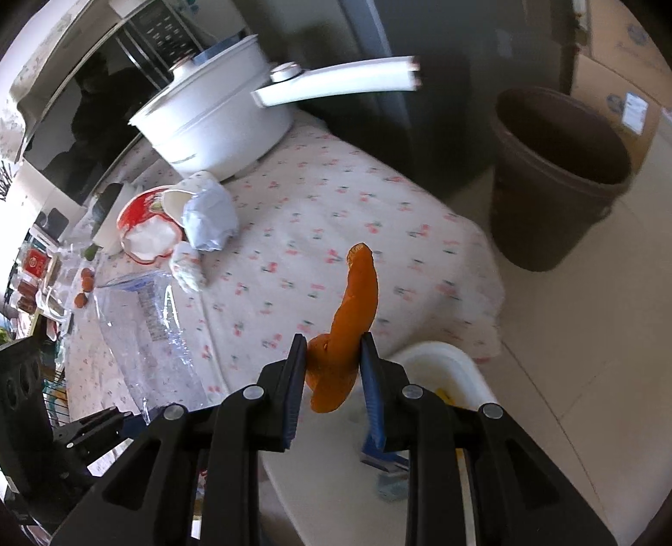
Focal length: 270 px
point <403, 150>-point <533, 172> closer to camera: Point <533, 172>.
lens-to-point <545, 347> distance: 37.2 cm.
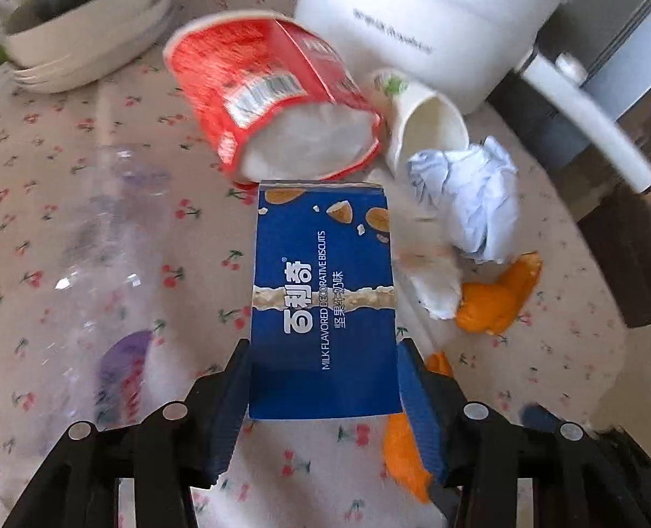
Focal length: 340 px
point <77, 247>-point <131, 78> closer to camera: Point <77, 247>.
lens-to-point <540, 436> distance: 6.5 cm.
